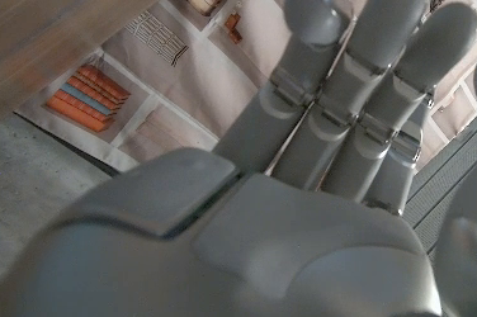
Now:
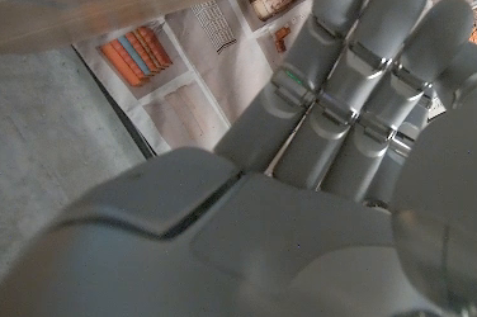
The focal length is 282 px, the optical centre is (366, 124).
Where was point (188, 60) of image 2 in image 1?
[144, 84]
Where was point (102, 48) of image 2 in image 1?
[48, 104]
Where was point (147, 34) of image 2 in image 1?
[91, 73]
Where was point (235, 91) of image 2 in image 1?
[205, 99]
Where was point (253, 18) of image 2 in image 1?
[195, 16]
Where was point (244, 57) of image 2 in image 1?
[202, 61]
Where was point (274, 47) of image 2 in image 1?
[230, 40]
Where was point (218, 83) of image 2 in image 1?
[185, 96]
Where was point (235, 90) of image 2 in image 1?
[205, 98]
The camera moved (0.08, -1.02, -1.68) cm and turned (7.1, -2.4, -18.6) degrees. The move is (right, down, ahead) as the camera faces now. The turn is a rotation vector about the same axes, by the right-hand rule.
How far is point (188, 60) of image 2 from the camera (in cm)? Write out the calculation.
Match in image 1: (144, 84)
Lens distortion: small, but non-square pixels can throw off triangulation
Depth: about 75.8 cm
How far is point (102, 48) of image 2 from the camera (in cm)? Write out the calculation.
Match in image 1: (48, 104)
Lens distortion: small, but non-square pixels can throw off triangulation
Depth: about 71.3 cm
